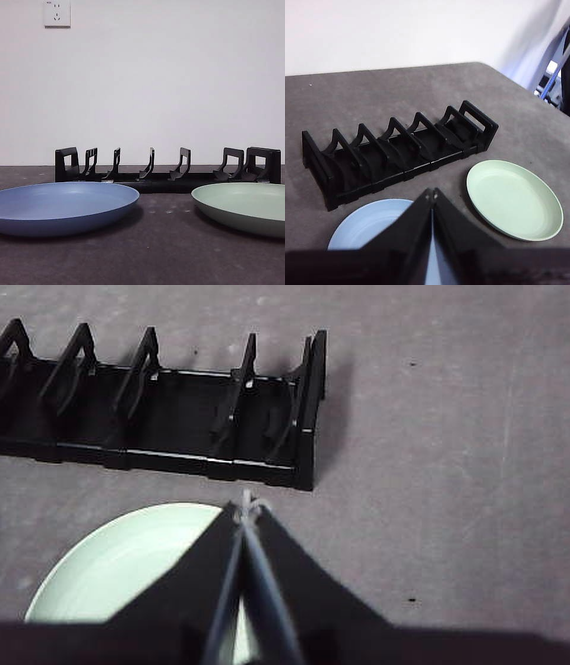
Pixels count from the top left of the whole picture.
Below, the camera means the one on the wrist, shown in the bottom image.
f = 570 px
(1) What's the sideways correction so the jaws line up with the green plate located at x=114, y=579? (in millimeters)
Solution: That's 104 millimeters left.
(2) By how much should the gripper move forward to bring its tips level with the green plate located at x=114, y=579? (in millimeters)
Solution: Still 250 millimeters.
